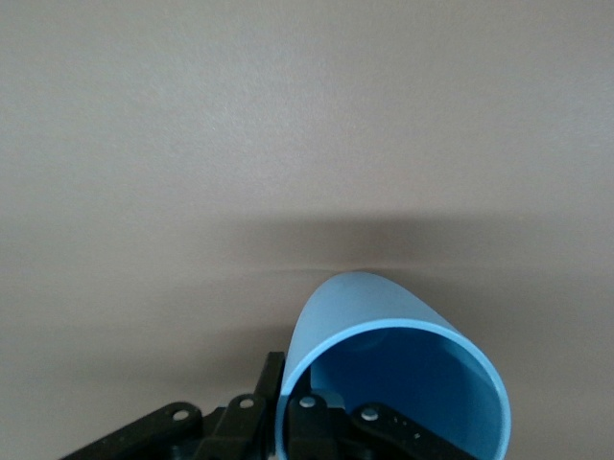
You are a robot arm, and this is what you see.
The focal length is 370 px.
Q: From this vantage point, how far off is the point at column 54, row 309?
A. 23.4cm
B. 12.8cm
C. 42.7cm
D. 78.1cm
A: A. 23.4cm
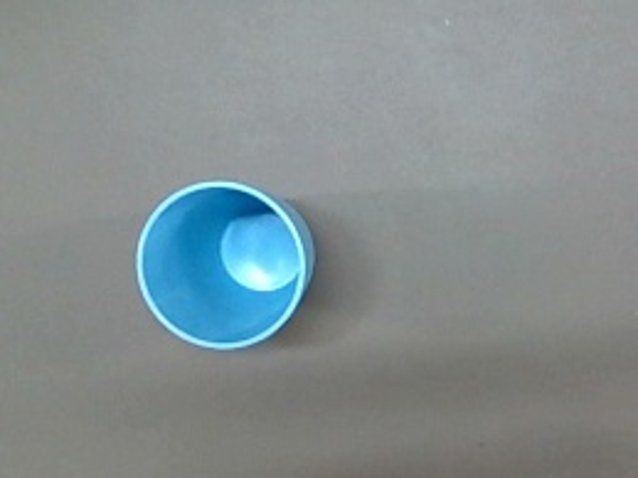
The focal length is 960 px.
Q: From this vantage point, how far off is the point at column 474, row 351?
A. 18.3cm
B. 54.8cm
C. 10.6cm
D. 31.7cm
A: B. 54.8cm
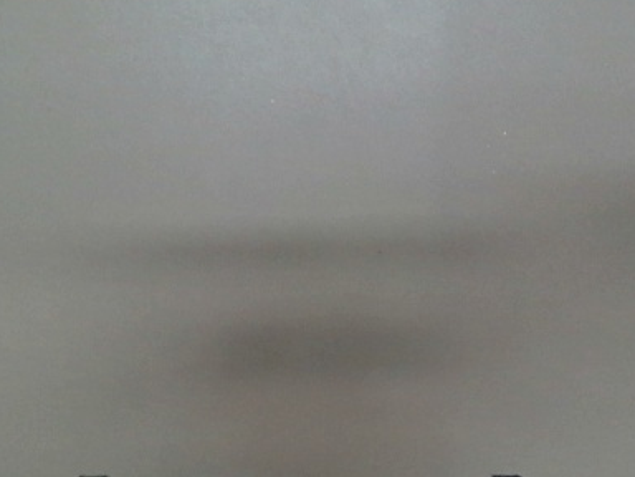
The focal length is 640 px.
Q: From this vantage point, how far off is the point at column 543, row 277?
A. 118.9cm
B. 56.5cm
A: B. 56.5cm
